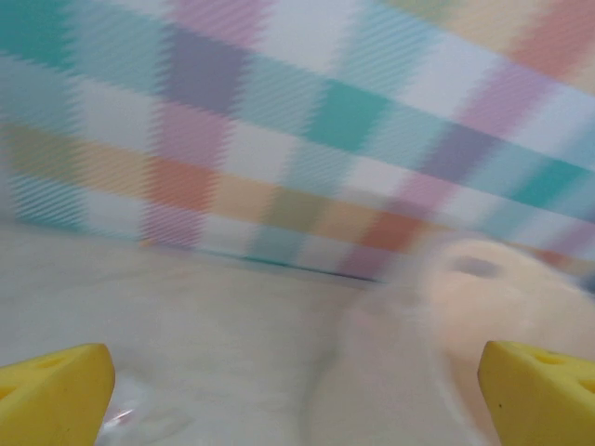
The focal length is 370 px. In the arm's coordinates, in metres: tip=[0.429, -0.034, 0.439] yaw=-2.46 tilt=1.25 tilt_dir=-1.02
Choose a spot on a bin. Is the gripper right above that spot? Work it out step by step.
Bin: pixel (483, 307)
Spot straight below the gripper: below the picture
Gap right in the picture ≈ 0.332 m
Gap up in the picture ≈ 0.198 m
Picture right, in the arm's axes = (cos(yaw), sin(yaw)) = (cos(-2.46), sin(-2.46)) = (-0.777, -0.630)
Picture up, in the arm's axes = (-sin(yaw), cos(yaw)) = (0.630, -0.777)
Move = gap right × picture right + gap up × picture up = 0.332 × (-0.777, -0.630) + 0.198 × (0.630, -0.777) = (-0.133, -0.363) m
Target = tip + move = (0.429, -0.034) + (-0.133, -0.363) = (0.296, -0.397) m
Distance to move = √((-0.133)² + (-0.363)²) = 0.387 m
Lined up (within 0.02 m)? 0.387 ≥ 0.02, so no
